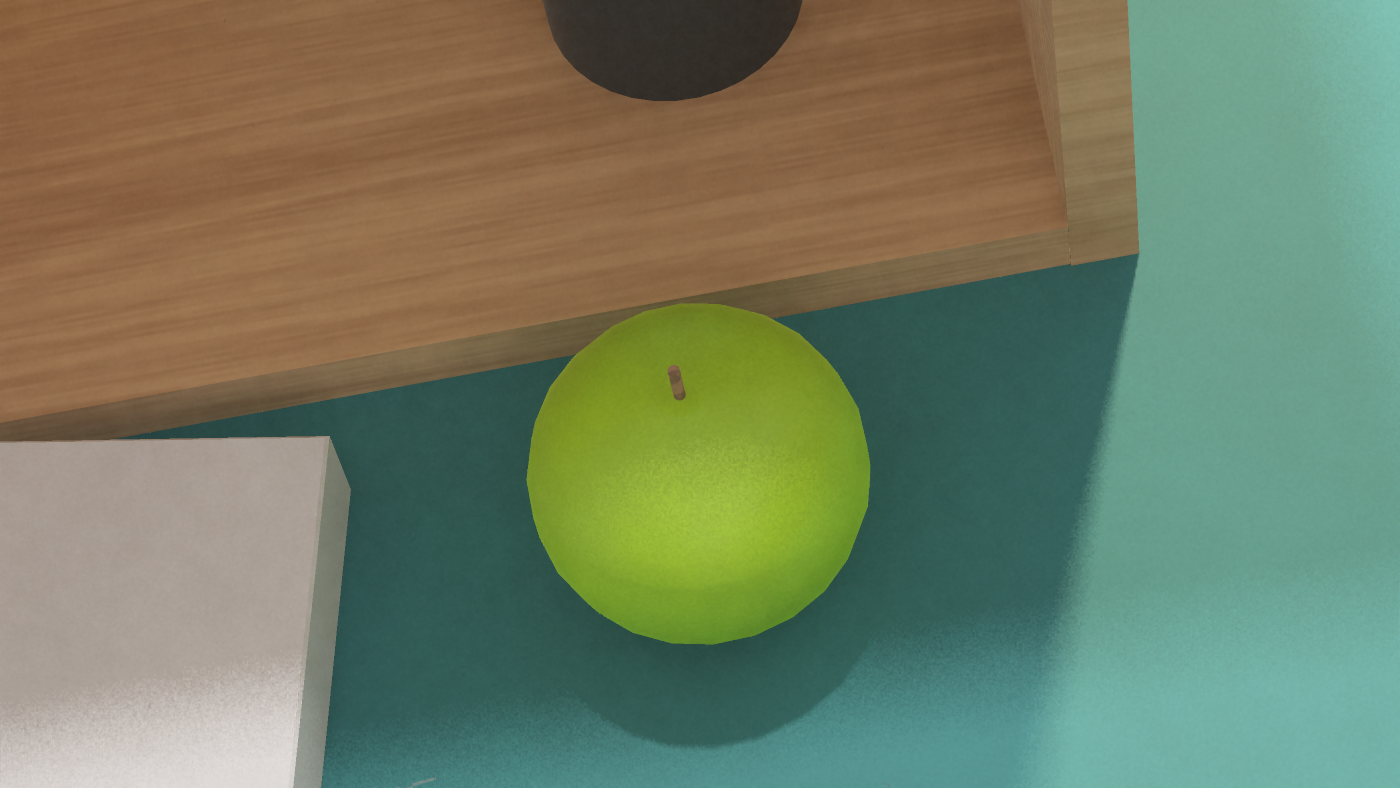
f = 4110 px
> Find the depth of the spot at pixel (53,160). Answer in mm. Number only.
946
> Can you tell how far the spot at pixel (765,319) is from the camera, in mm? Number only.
858
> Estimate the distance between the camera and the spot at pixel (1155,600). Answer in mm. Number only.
874
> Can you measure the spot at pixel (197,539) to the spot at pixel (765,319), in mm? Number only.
132
